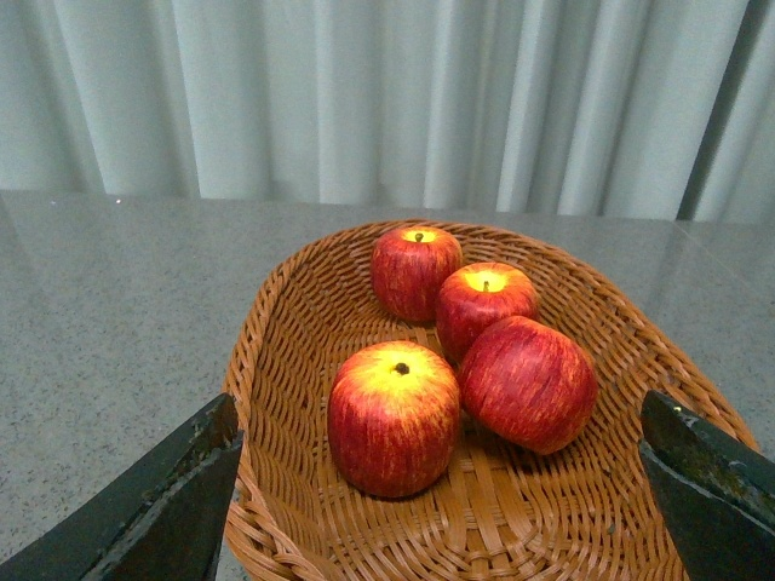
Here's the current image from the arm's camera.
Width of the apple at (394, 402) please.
64 millimeters.
